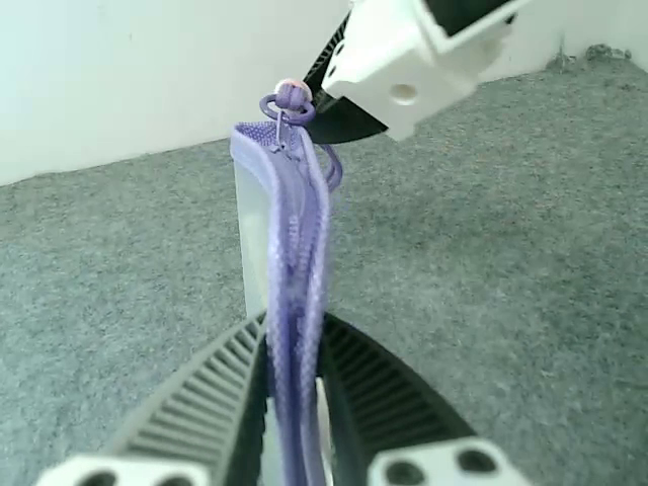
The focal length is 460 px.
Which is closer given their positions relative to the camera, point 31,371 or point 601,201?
point 31,371

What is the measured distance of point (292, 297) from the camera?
120mm

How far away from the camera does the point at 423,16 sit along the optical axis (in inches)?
5.44

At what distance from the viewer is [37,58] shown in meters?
0.42

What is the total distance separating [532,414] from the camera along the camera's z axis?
0.999 ft

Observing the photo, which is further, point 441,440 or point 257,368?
point 257,368

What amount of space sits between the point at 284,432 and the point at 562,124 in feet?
1.92

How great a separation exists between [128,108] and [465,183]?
0.36 metres

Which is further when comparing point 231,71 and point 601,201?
point 231,71

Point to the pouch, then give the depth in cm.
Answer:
(296, 254), 12.3 cm

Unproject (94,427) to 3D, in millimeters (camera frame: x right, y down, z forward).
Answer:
(-148, 120, 298)

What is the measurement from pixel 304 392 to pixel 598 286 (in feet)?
1.17

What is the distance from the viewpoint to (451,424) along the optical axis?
0.09 meters

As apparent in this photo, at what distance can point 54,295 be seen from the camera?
37.7 centimetres

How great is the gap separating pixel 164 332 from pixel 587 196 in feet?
1.40

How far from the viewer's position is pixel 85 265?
1.314 feet

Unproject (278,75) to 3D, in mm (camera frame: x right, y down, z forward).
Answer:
(-50, -193, 528)

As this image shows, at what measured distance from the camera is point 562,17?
0.64 m
